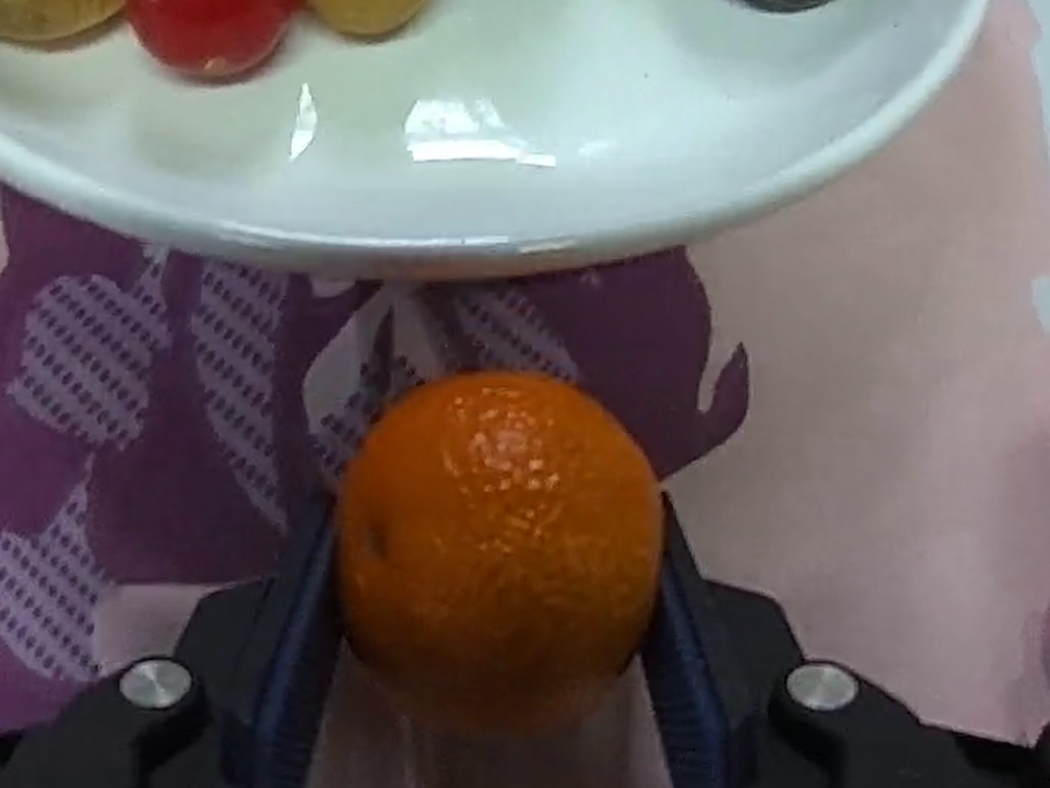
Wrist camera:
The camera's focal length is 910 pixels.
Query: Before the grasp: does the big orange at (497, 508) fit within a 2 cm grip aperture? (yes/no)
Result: No
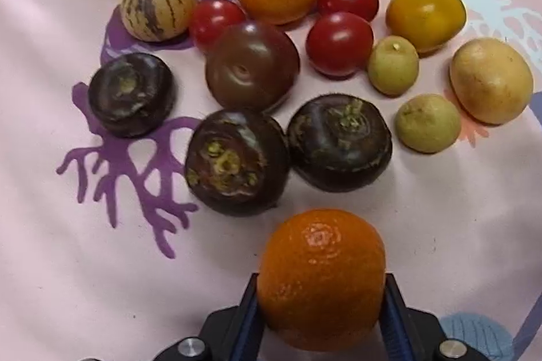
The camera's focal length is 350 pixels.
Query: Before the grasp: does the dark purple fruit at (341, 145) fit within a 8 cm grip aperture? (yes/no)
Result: Yes
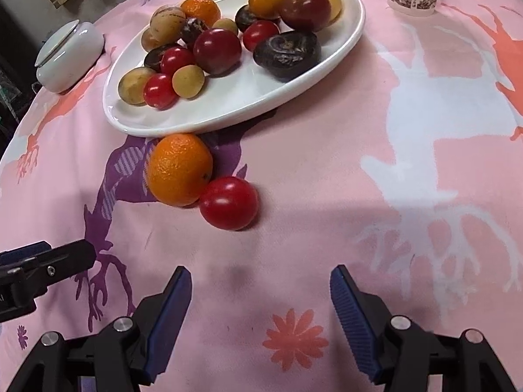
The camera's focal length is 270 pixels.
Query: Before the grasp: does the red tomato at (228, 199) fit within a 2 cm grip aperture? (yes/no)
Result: No
